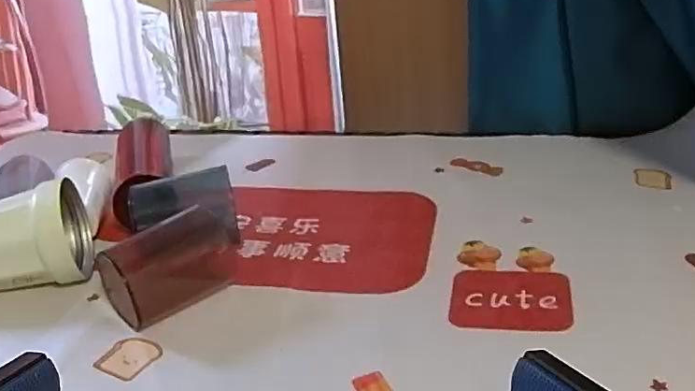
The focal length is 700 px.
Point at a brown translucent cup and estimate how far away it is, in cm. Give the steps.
Pixel: (179, 262)
Edges: (149, 227), (187, 306)
Apparent span = sqrt((187 - 149)**2 + (306 - 227)**2) = 88 px
True span ~ 6.8 cm
Depth = focal length * true span / apparent span = 700 * 6.8 / 88 = 54.1 cm
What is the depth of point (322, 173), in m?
0.745
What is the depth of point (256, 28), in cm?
103.7
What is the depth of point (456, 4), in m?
0.806
